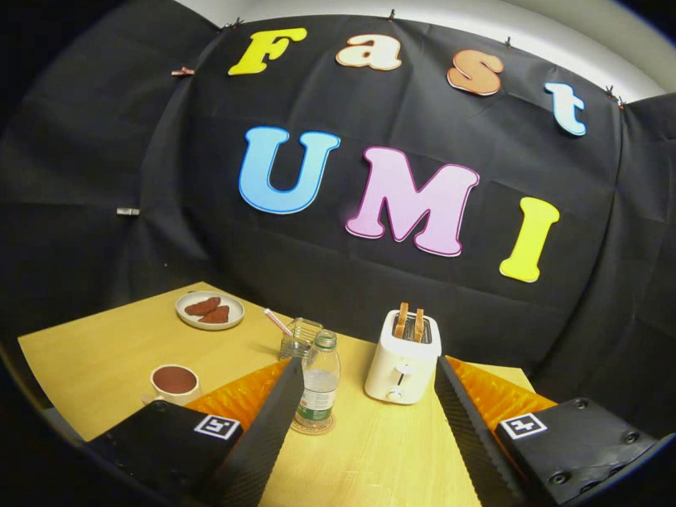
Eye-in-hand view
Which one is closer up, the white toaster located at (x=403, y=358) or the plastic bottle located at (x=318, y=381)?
The plastic bottle

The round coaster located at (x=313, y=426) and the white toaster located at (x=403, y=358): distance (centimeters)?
21.5 centimeters

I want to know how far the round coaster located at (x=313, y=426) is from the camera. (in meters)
0.361 meters

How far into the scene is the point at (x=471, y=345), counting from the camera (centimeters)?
77.4 centimeters

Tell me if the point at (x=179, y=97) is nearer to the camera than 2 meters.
Yes

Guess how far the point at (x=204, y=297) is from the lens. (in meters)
0.775 meters

